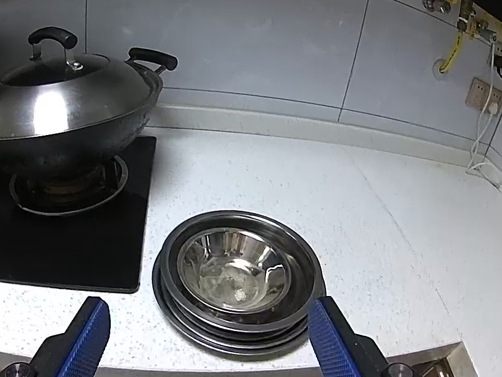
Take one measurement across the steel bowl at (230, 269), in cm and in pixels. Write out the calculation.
True size ≈ 13.3 cm
Edge pixels: (179, 270), (290, 270)
Size in pixels = 290 - 179 = 111 px
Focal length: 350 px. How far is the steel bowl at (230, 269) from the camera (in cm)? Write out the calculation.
Distance = focal length · true size / size in pixels = 350 · 13.3 / 111 = 41.9 cm
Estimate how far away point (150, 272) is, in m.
0.435
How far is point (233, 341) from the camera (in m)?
0.342
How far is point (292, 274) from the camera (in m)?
0.397
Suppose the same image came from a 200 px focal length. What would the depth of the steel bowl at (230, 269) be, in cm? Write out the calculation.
Distance = focal length · true size / size in pixels = 200 · 13.3 / 111 = 24.0 cm
